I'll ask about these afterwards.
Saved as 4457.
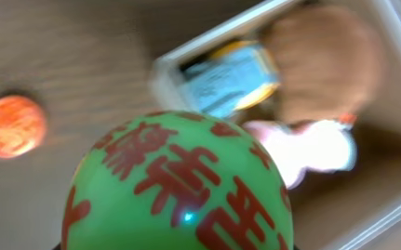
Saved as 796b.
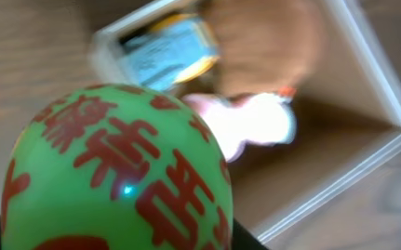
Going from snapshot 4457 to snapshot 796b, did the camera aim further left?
No
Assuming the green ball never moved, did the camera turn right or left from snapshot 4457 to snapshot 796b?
Right
